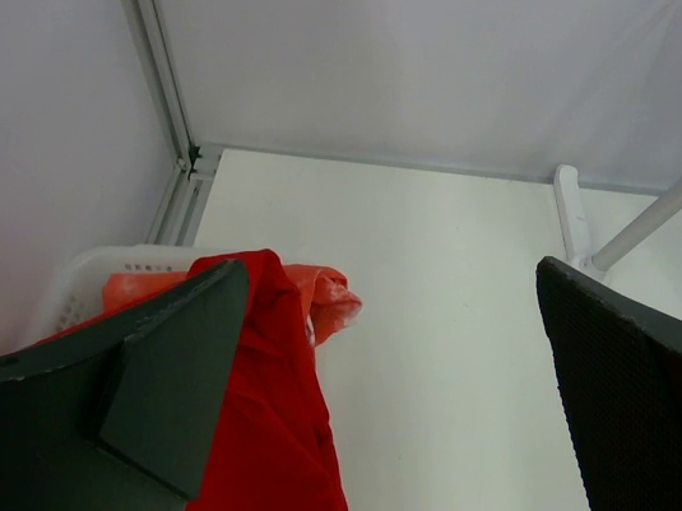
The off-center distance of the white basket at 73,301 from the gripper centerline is 30.1 cm left.
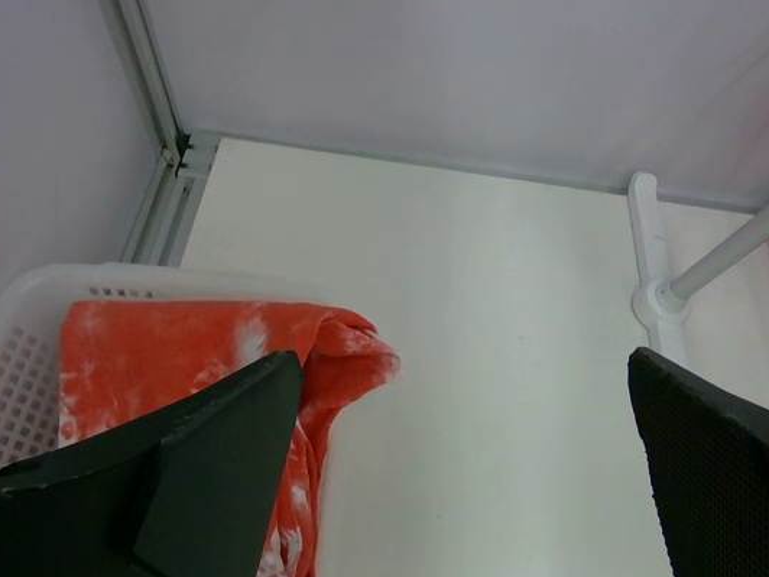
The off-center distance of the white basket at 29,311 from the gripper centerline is 32.4 cm left.
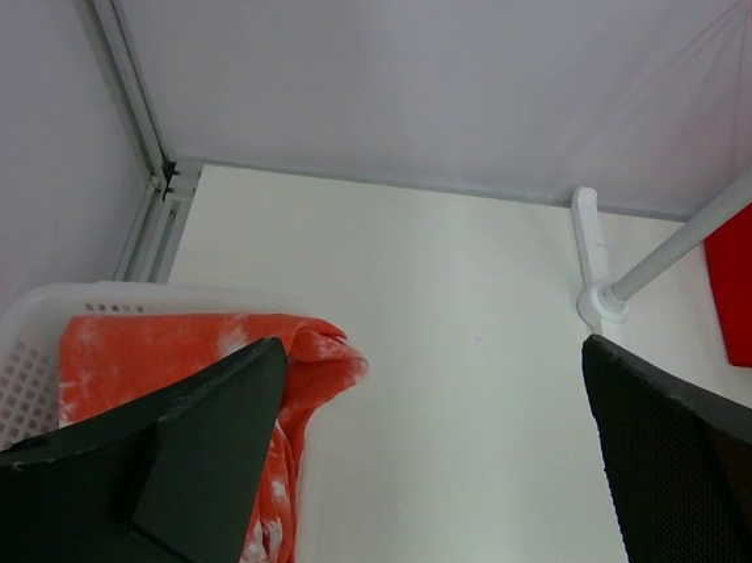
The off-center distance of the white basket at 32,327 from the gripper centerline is 33.0 cm left.
